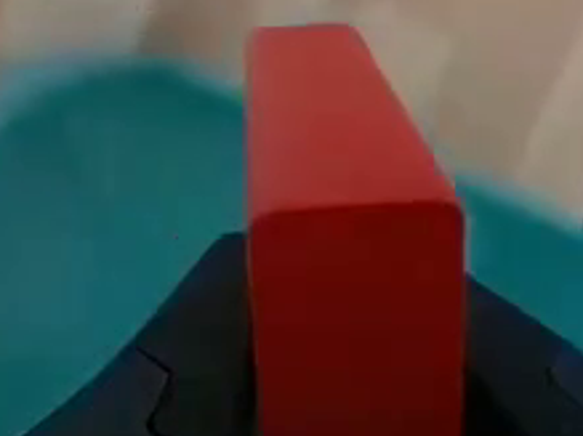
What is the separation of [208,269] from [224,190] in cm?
15.4

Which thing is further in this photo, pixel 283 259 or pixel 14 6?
pixel 14 6

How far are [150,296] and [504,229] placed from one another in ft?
0.345

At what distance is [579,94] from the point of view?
0.300m

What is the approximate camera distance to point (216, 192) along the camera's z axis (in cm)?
24.4

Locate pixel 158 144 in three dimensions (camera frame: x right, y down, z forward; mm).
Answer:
(-36, -20, 230)

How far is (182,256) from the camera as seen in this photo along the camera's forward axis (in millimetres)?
247

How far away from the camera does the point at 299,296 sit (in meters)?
0.064

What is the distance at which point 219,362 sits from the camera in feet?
0.236

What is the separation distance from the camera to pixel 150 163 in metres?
0.231

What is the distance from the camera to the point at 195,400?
66 millimetres

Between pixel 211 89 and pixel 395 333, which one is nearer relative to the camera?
pixel 395 333

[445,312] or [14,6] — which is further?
[14,6]

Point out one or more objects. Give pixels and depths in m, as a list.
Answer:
- teal bin [65,229]: 0.227 m
- red block [355,283]: 0.064 m

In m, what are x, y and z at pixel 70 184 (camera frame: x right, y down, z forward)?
(-0.058, -0.009, 0.223)

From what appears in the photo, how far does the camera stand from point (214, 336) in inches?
3.01

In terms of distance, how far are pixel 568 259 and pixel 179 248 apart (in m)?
0.110

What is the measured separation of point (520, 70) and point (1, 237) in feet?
0.561
